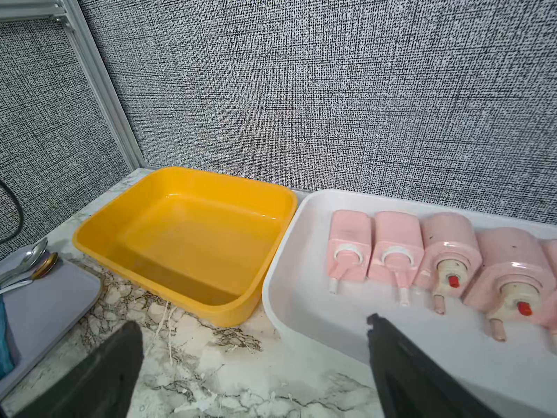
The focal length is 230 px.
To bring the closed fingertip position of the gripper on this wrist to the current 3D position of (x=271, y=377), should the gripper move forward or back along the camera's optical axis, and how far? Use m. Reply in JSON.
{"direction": "forward", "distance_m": 0.183}

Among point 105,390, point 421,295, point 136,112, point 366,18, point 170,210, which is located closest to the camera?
point 105,390

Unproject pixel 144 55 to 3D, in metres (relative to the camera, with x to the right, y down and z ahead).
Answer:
(-0.329, -0.351, 0.530)

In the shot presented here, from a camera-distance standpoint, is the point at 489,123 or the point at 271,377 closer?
the point at 271,377

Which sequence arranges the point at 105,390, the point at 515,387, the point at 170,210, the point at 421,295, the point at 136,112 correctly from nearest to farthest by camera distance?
the point at 105,390
the point at 515,387
the point at 421,295
the point at 170,210
the point at 136,112

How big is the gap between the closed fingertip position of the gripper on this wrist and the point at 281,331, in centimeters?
17.0

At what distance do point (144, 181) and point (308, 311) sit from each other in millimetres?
421

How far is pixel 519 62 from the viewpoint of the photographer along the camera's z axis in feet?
1.170

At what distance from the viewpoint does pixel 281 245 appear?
0.324m

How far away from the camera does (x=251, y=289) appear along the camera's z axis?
11.20 inches

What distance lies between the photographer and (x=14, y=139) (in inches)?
17.80

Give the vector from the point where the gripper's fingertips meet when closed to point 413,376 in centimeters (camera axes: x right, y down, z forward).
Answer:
(4.9, -0.3, -2.2)

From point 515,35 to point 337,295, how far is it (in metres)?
0.404

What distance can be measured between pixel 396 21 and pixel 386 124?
5.77 inches

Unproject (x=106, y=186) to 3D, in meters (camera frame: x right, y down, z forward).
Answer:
(-0.528, -0.065, 0.657)

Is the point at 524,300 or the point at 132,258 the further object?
the point at 132,258

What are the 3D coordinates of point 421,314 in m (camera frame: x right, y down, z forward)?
(0.180, 0.125, 0.325)

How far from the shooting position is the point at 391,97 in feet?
1.400

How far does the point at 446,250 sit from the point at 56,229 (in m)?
0.753

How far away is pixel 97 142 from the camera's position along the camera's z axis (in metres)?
0.613

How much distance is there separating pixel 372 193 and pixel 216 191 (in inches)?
13.29

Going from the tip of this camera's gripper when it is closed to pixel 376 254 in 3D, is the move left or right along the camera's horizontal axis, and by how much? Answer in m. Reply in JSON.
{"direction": "right", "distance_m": 0.135}

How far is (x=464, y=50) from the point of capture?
365 mm

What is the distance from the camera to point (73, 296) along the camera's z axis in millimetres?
360

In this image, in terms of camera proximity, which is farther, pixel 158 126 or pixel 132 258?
pixel 158 126

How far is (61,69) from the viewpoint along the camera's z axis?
0.506 m

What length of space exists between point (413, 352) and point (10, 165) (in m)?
0.752
